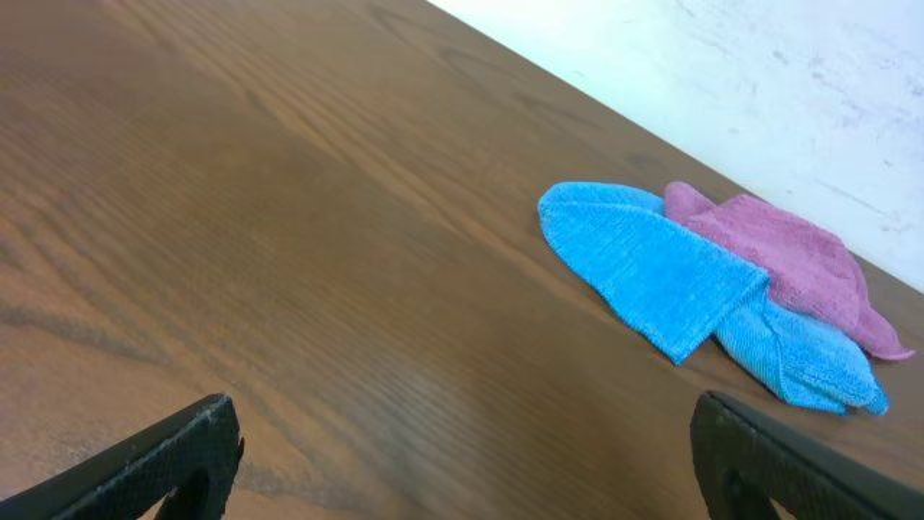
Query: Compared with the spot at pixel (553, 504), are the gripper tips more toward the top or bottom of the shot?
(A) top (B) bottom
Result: A
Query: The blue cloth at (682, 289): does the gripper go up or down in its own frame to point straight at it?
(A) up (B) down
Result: B
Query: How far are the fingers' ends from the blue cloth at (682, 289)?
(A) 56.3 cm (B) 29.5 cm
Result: B
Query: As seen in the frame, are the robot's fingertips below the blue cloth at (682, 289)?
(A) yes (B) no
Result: A
